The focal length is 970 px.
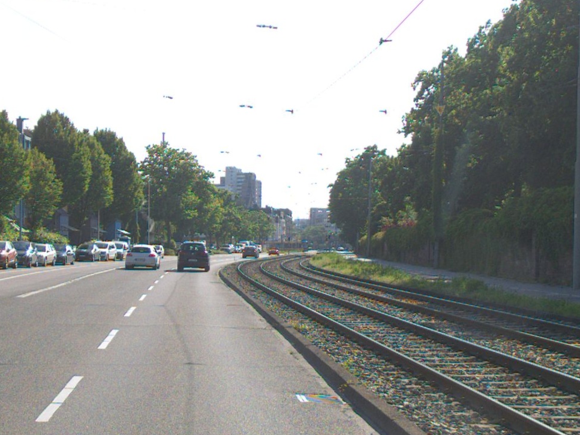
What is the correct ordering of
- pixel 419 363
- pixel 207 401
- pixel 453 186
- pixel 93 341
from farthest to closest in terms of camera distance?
pixel 453 186, pixel 93 341, pixel 419 363, pixel 207 401

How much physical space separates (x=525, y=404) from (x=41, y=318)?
11484mm

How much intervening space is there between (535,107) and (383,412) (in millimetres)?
31690

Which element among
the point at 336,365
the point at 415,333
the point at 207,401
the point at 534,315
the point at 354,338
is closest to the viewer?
the point at 207,401

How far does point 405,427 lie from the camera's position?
7961 mm

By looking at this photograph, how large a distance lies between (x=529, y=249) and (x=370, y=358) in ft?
87.8

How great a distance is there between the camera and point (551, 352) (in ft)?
51.0

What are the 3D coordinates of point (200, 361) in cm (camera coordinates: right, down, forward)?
(-122, 186, 1303)

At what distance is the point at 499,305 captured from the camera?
2591 centimetres

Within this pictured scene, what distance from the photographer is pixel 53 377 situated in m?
11.0

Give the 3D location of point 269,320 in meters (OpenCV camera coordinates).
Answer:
(-0.44, 2.08, 20.61)

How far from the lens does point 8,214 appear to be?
6963 centimetres

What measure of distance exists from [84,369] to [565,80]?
28.8 metres

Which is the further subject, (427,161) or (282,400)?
(427,161)

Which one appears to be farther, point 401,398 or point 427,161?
point 427,161

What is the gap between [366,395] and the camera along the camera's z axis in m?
9.65

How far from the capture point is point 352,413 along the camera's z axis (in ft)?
30.7

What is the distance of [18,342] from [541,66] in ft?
102

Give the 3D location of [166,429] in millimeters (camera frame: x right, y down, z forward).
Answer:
(-1033, 1687, 8018)

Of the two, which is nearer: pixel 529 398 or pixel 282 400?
pixel 282 400

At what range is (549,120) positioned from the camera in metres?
39.9

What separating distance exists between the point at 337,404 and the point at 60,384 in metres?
3.09

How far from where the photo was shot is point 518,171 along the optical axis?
204 feet
